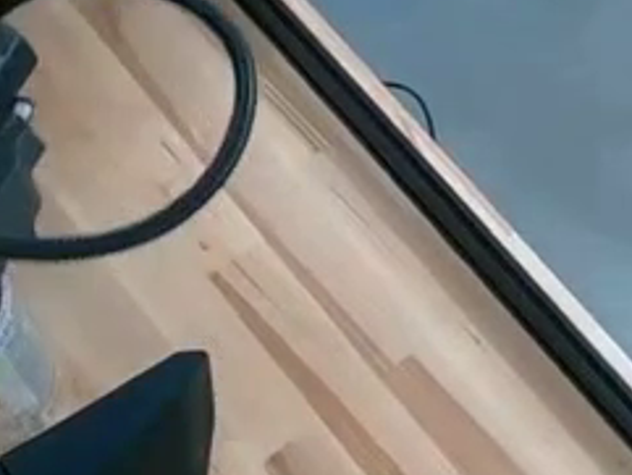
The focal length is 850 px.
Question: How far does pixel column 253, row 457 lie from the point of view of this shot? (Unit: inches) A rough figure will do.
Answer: Its depth is about 19 in.

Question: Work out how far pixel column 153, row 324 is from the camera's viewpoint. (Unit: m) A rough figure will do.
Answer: Close to 0.52 m.

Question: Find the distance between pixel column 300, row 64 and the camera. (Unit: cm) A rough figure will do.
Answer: I'd say 60 cm.

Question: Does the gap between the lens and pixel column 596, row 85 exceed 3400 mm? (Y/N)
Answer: N

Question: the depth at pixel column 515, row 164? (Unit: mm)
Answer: 1611 mm or so.

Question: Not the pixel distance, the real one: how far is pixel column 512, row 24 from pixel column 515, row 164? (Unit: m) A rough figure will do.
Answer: Straight line: 0.33 m.

